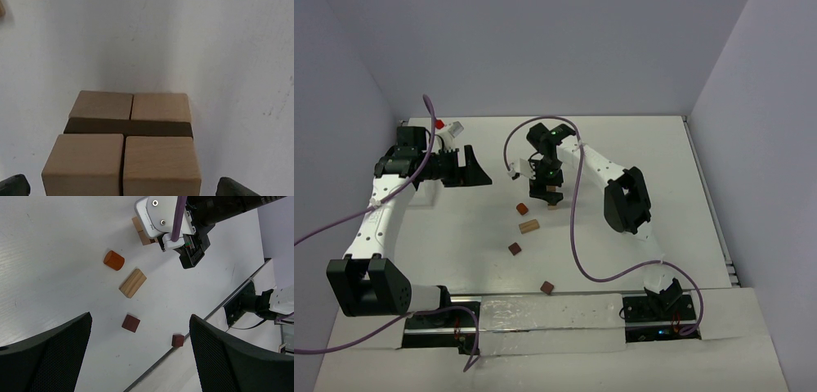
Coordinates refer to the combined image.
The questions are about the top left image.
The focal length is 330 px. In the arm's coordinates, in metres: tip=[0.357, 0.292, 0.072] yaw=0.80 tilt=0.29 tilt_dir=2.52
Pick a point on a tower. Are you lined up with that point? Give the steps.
Tower: pixel (122, 168)
Where the gripper would land: (120, 182)
Gap right in the picture ~ 0.002 m
Gap up in the picture ~ 0.015 m
Picture right, in the arm's axes = (cos(yaw), sin(yaw)) = (cos(0.80), sin(0.80)) = (0.697, 0.717)
Picture up, in the arm's axes = (-sin(yaw), cos(yaw)) = (-0.717, 0.697)
Move = gap right * picture right + gap up * picture up = 0.002 * (0.697, 0.717) + 0.015 * (-0.717, 0.697) = (-0.009, 0.012) m
Goal = tip + move = (0.357, 0.292) + (-0.009, 0.012) = (0.348, 0.304) m
Length of the move = sqrt((-0.009)**2 + 0.012**2) = 0.015 m
Lined up (within 0.02 m)? 0.015 < 0.02, so yes
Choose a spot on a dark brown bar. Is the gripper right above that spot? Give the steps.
Dark brown bar: pixel (127, 127)
Where the gripper would land: (120, 182)
Gap right in the picture ~ 0.002 m
Gap up in the picture ~ 0.016 m
Picture right, in the arm's axes = (cos(yaw), sin(yaw)) = (cos(0.80), sin(0.80)) = (0.697, 0.717)
Picture up, in the arm's axes = (-sin(yaw), cos(yaw)) = (-0.717, 0.697)
Move = gap right * picture right + gap up * picture up = 0.002 * (0.697, 0.717) + 0.016 * (-0.717, 0.697) = (-0.010, 0.013) m
Goal = tip + move = (0.357, 0.292) + (-0.010, 0.013) = (0.347, 0.305) m
Length of the move = sqrt((-0.010)**2 + 0.013**2) = 0.016 m
Lined up (within 0.02 m)? 0.016 < 0.02, so yes
